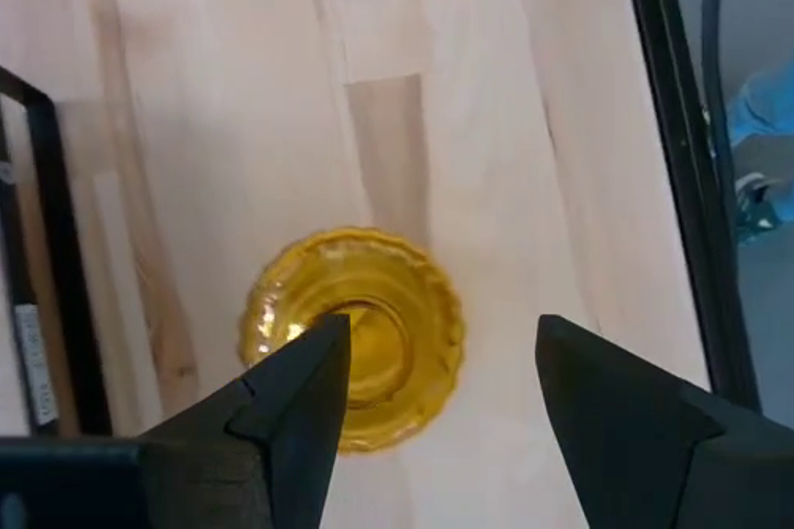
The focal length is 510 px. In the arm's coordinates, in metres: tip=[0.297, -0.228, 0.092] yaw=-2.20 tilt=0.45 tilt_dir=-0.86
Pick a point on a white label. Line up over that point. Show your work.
White label: at (27, 316)
Spot straight below the gripper: (401, 317)
Offset right in the picture ≈ -0.120 m
Offset up in the picture ≈ 0.003 m
Picture right, in the arm's axes = (cos(yaw), sin(yaw)) = (cos(-2.20), sin(-2.20)) = (-0.589, -0.808)
Picture up, in the arm's axes = (-sin(yaw), cos(yaw)) = (0.808, -0.589)
Move = offset right × picture right + offset up × picture up = -0.120 × (-0.589, -0.808) + 0.003 × (0.808, -0.589) = (0.073, 0.095) m
Target = tip + move = (0.297, -0.228) + (0.073, 0.095) = (0.370, -0.133) m
Distance to move = √(0.073² + 0.095²) = 0.120 m
Lined up to begin with (within 0.02 m)? 0.120 ≥ 0.02, so no
